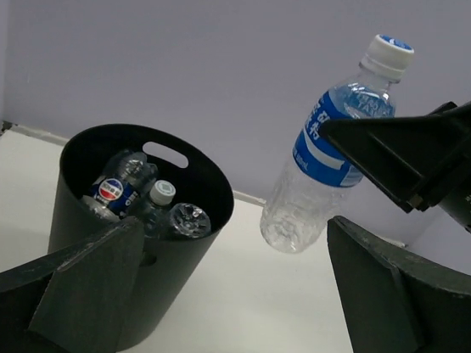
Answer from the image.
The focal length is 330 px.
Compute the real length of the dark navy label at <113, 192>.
Approximately 5.2 centimeters.
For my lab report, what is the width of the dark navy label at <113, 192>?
Approximately 3.5 centimeters.
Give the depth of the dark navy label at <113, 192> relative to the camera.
Approximately 39.3 centimeters.
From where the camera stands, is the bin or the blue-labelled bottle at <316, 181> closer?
The blue-labelled bottle.
